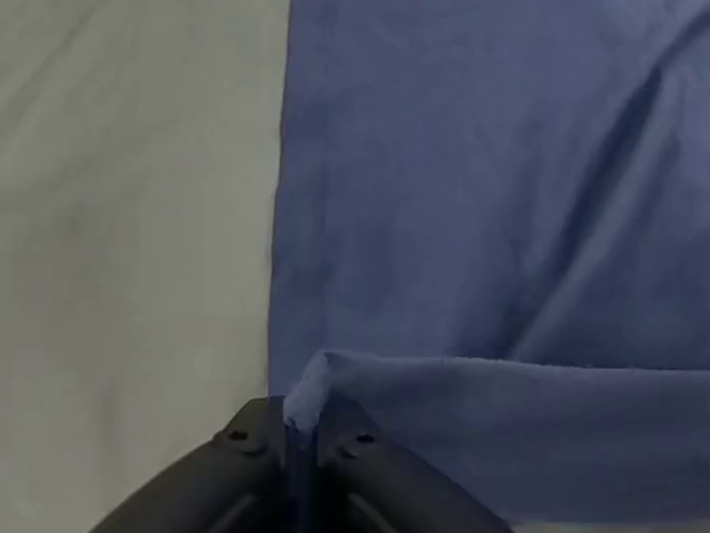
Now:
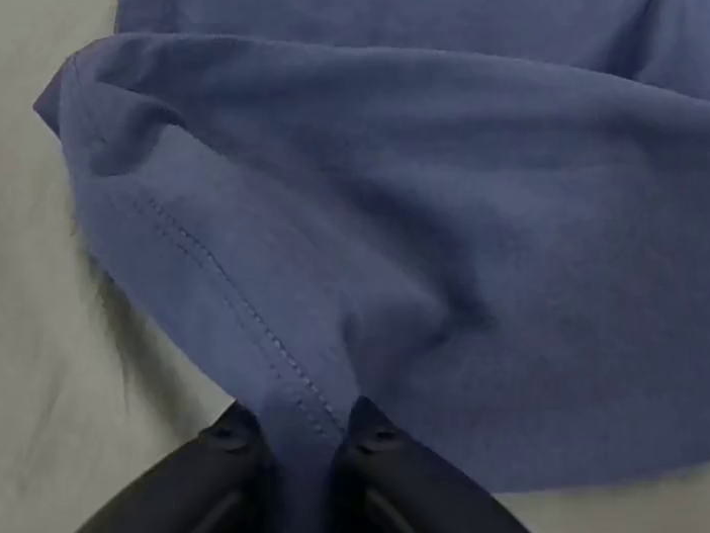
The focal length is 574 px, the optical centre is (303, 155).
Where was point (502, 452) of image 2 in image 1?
[563, 355]
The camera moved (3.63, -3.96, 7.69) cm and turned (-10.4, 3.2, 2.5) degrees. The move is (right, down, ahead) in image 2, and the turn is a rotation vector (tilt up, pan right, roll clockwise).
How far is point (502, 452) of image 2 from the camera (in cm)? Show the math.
In image 1: (563, 355)
Lens distortion: too large to triangulate
Depth ≈ 12.3 cm
